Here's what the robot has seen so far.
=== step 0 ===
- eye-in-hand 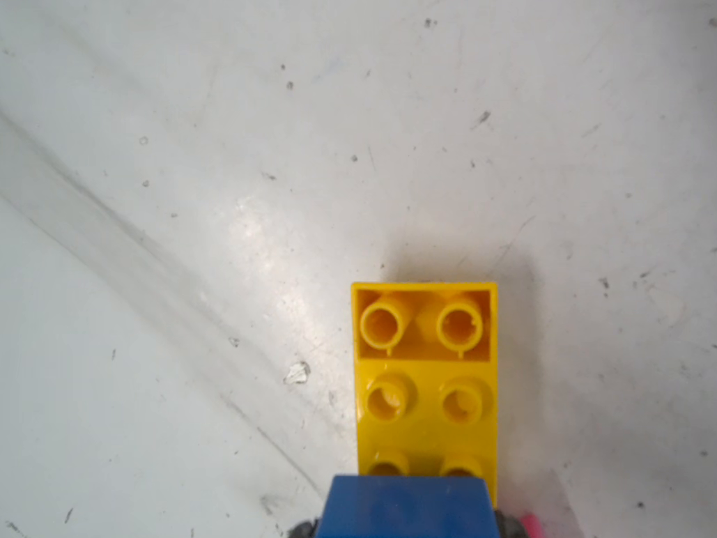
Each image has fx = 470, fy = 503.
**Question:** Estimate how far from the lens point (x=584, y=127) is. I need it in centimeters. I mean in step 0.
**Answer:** It's about 10.1 cm away.

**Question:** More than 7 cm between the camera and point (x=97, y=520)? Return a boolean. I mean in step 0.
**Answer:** true

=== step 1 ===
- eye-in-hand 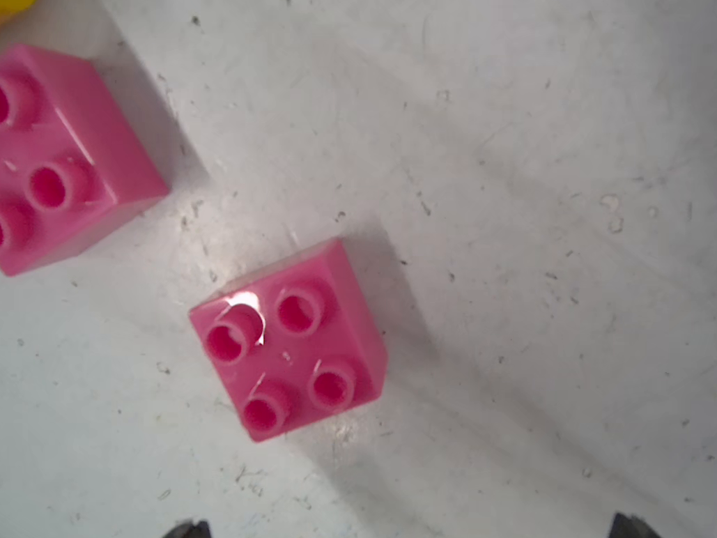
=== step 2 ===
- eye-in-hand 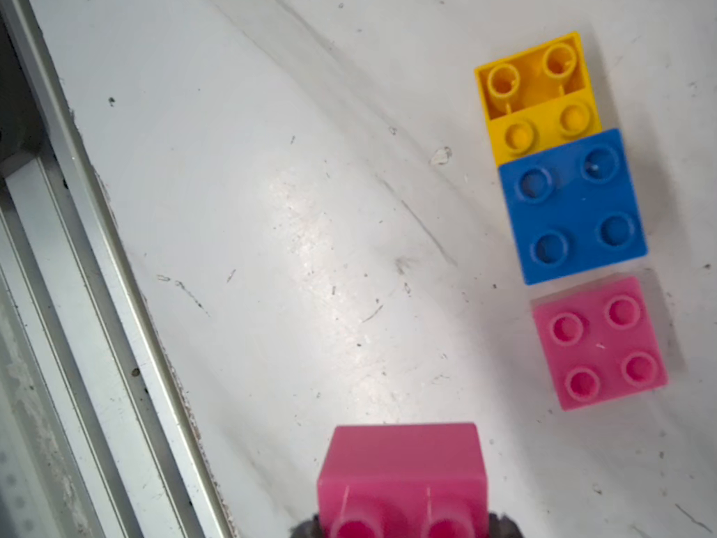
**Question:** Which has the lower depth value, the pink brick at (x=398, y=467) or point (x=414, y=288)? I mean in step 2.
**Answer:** It looks like the pink brick at (x=398, y=467) is nearer.

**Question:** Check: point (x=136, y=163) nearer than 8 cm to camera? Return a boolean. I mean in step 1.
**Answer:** false

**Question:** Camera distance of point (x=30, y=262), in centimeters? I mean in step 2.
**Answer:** Maybe 22.7 cm.

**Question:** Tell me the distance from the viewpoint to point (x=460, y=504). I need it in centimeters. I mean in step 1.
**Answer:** I'd estimate 12.4 cm.

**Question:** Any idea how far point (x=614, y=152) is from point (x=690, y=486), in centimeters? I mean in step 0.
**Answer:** It's about 7.6 cm.

